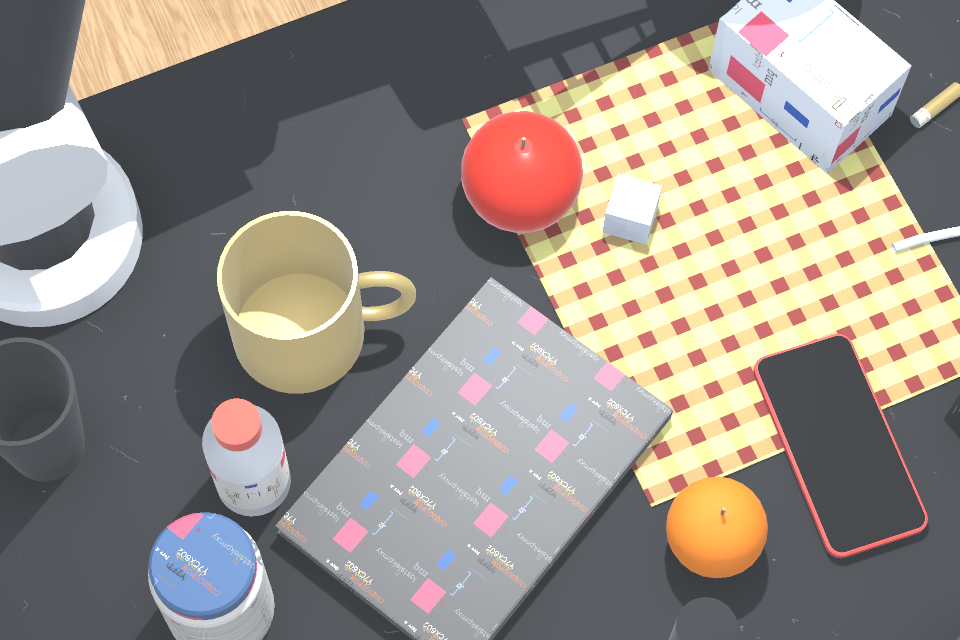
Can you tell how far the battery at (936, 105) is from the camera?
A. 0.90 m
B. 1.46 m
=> B.
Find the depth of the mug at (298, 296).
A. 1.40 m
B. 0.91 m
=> A.
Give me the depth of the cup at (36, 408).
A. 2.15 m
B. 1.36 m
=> B.
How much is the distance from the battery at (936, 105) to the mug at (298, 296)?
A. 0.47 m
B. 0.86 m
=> A.
